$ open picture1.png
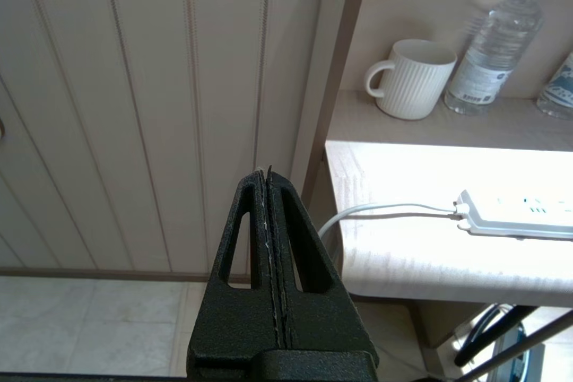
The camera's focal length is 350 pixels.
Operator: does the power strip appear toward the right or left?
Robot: Right.
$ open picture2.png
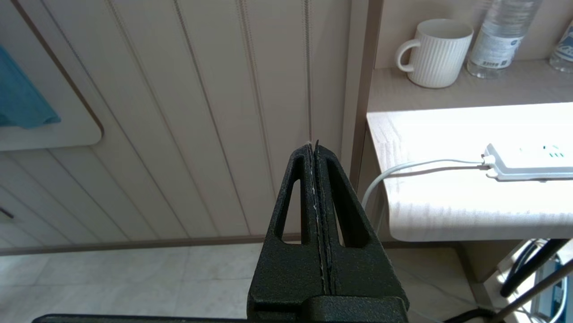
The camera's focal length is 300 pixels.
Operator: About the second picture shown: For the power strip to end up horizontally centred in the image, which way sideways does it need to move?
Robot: Left.
